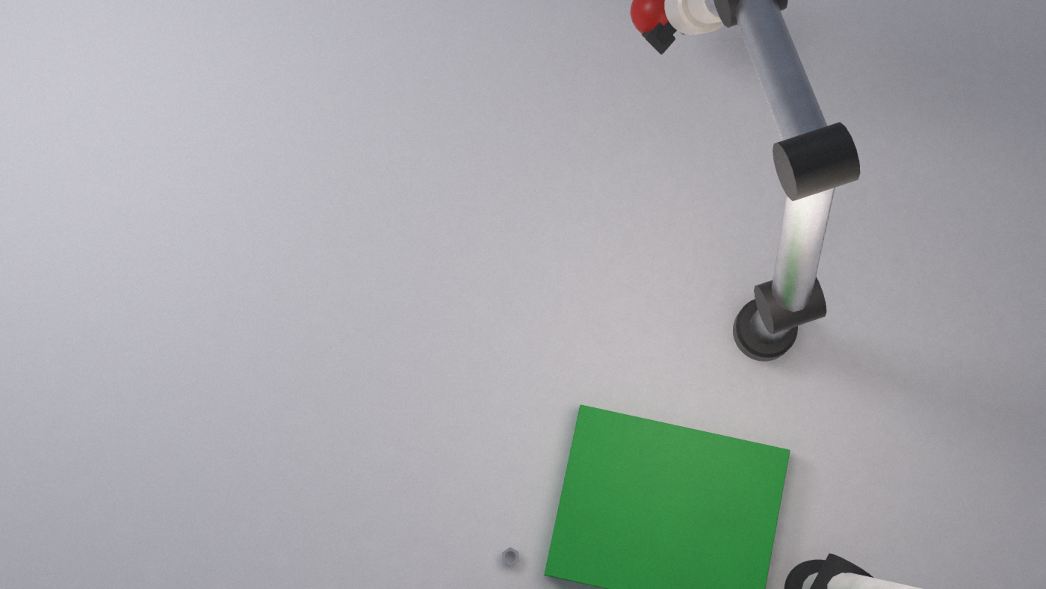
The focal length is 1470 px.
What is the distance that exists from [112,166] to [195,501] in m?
0.429

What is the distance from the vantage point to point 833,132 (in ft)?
4.311

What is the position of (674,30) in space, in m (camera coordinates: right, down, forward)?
(0.170, -0.296, 1.648)

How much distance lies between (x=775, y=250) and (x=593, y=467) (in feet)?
1.147

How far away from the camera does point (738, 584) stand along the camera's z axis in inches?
66.52

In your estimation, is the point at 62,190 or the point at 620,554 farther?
the point at 62,190

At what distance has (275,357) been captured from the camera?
1768 millimetres

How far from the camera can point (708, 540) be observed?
5.577ft

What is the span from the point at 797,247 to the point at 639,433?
37.7 centimetres

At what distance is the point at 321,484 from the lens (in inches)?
68.39

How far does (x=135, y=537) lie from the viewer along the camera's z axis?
172.4 centimetres

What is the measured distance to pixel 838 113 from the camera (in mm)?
1832

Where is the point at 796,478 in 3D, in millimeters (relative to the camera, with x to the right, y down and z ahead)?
(324, 218, 1739)

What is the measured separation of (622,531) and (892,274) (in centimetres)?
45.6

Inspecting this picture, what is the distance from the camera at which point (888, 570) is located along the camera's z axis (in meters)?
1.717

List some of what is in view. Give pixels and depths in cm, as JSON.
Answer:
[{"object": "box", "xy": [665, 507], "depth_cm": 170.8}]
